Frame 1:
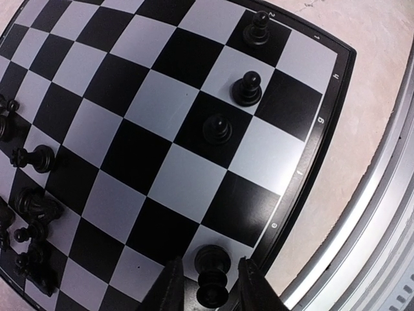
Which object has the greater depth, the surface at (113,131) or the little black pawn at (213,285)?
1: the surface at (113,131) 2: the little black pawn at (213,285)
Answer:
1
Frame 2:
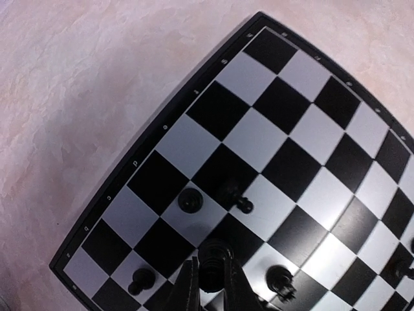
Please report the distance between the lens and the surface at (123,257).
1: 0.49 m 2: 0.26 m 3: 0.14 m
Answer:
3
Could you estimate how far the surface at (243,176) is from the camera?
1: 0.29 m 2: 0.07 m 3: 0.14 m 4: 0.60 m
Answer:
3
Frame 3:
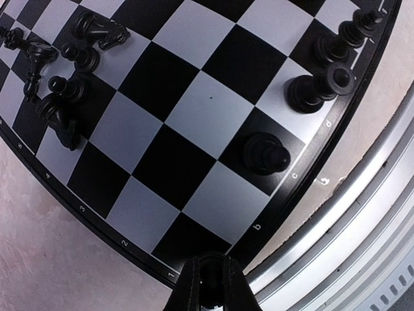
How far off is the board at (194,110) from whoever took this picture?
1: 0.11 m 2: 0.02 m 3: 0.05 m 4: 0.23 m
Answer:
1
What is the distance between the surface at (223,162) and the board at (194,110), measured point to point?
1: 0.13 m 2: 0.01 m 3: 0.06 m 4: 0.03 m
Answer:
4
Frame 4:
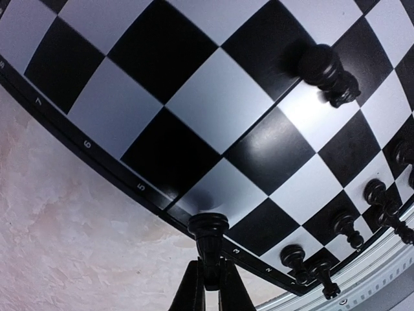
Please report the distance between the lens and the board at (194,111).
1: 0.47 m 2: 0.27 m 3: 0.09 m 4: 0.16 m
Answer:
3
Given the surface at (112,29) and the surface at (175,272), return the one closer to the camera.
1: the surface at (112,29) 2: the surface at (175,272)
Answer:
1
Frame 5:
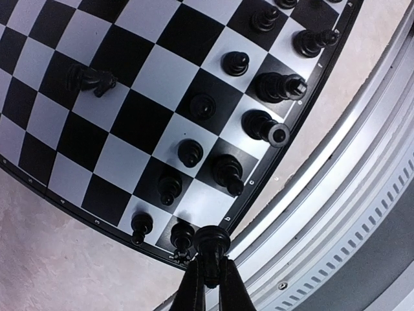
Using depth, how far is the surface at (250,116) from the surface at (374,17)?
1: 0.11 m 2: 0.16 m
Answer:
2
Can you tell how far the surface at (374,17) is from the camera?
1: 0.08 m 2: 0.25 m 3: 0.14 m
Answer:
3
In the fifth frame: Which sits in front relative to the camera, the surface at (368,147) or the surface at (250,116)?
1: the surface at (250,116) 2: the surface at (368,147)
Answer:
1
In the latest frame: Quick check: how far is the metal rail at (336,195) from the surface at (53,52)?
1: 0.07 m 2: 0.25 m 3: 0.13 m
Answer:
2
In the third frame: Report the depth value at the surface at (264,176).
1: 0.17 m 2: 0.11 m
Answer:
2
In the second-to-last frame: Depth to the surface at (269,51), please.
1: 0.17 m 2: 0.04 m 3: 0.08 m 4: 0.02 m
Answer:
3
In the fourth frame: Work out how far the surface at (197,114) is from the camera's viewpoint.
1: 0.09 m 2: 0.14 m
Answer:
1
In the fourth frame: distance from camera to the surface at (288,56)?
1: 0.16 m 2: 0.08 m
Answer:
2
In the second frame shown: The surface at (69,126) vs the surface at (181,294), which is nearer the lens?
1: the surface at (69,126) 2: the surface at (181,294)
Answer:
2
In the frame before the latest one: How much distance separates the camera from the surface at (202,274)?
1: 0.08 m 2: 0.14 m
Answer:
1
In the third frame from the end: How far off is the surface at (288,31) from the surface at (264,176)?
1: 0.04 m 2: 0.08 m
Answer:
2
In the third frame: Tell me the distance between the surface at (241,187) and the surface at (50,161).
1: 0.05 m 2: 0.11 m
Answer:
2
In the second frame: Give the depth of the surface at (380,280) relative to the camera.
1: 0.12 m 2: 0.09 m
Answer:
1
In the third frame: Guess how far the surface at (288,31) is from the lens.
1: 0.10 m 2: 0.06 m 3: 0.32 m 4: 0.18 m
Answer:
1
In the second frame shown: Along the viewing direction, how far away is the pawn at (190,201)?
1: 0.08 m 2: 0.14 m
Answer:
2
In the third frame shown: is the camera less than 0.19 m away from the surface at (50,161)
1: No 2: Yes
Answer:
2
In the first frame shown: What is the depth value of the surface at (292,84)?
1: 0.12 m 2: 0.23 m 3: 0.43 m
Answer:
1
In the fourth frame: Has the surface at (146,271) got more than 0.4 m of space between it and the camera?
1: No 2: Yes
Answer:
1
